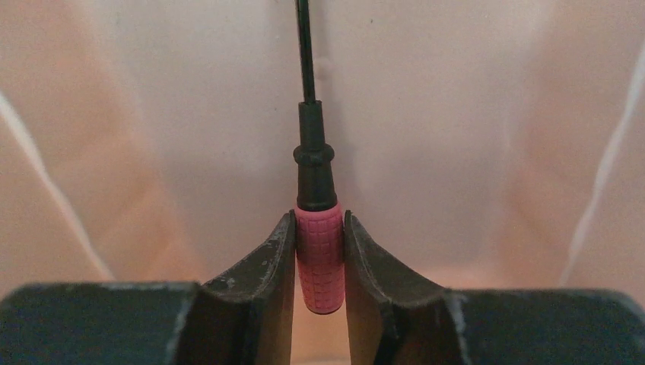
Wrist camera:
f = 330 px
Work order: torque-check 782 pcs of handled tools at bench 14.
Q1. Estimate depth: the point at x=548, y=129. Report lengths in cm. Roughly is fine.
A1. 14

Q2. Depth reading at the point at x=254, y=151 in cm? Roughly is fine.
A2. 15

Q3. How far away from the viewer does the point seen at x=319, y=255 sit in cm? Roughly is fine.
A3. 13

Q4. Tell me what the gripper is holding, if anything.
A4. The gripper is holding a pink, textured, rounded grip that is part of a slim tool-like object.

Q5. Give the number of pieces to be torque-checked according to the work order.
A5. The work order calls for 782 pcs to be torque-checked.

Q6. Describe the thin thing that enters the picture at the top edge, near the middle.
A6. It is a thin, straight black rod or shaft.

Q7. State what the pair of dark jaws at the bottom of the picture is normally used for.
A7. They are normally used for grasping and holding objects.

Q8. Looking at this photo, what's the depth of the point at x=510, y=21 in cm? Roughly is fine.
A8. 12

